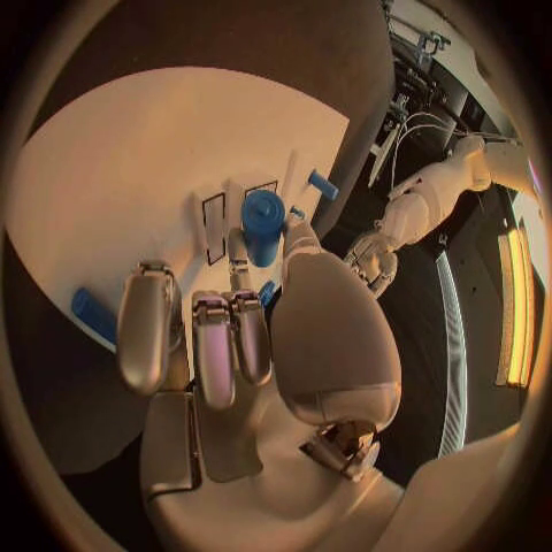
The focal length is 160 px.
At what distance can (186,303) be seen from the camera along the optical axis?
156 millimetres

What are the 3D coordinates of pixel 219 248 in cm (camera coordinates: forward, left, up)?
(13.6, 4.9, 1.9)

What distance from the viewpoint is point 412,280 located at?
49.84 inches

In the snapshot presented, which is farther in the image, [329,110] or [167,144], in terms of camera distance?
[329,110]

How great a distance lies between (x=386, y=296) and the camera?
3.446 feet

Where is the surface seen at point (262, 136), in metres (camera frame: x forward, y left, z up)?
(0.114, 0.009, 0.096)

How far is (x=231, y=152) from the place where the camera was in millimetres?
102

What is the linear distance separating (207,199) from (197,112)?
48 millimetres

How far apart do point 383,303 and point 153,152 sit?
4.401 ft

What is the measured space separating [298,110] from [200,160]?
0.108 m

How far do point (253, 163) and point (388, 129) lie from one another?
166.0 cm

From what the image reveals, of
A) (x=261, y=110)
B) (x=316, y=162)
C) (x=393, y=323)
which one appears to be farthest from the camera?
(x=393, y=323)

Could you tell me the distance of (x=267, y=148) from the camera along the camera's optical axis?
0.414 ft

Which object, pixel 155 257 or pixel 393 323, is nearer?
pixel 155 257

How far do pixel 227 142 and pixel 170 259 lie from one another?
8.5 centimetres

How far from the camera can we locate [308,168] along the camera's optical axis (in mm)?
199

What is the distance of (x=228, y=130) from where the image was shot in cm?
8.9

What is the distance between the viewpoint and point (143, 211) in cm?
7.4

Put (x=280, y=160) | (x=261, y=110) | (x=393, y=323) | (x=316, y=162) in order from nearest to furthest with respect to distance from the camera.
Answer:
1. (x=261, y=110)
2. (x=280, y=160)
3. (x=316, y=162)
4. (x=393, y=323)

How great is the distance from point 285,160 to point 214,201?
0.097 metres

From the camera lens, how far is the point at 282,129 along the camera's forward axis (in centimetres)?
12.4

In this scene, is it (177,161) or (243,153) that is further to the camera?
(243,153)

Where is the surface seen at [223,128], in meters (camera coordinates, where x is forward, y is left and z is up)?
(0.085, 0.034, 0.080)
